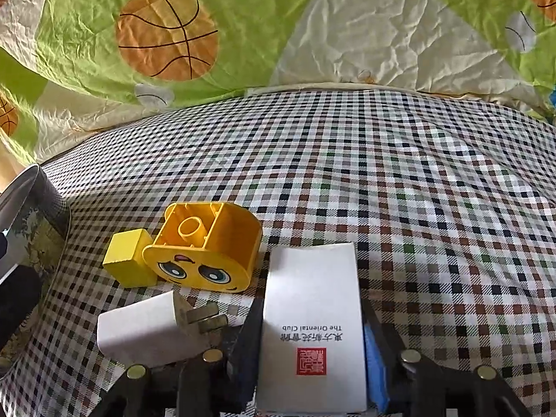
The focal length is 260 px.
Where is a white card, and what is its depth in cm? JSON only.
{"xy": [312, 361], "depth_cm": 9.0}
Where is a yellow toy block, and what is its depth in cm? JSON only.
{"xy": [125, 262], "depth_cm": 12.5}
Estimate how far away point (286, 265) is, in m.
0.12
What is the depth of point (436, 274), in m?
0.14
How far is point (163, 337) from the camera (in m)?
0.09
